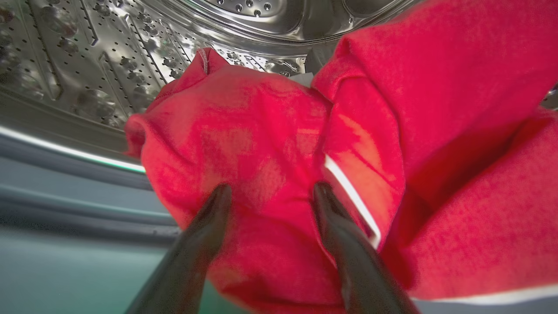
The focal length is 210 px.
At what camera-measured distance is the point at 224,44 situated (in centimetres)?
32.9

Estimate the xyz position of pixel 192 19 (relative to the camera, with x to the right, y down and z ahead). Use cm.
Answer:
(-13.0, -22.3, 30.8)

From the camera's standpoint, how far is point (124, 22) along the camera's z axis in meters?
0.265

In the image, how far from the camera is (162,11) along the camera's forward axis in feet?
0.949

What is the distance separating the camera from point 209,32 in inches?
12.68

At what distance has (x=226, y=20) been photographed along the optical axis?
12.40 inches

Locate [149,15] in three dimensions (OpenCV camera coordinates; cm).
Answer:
(-18.2, -21.4, 28.3)

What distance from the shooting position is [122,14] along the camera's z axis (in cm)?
26.4

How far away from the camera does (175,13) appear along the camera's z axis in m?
0.296

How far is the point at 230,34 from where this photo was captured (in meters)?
0.324

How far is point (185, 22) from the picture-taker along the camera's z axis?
0.307m
